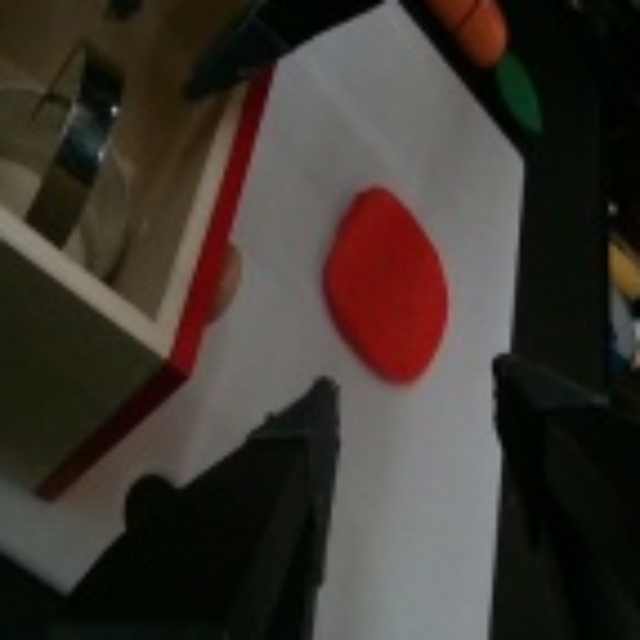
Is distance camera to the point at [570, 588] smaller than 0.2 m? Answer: Yep.
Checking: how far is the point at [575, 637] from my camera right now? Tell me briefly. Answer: Estimated at 0.108 m.
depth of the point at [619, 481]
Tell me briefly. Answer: Depth: 0.088 m.
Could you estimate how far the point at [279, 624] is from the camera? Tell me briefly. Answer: 0.115 m, roughly.
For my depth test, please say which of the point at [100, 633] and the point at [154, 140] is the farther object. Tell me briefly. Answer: The point at [154, 140] is further.
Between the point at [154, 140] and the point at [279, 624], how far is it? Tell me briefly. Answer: About 0.194 m, straight-line.
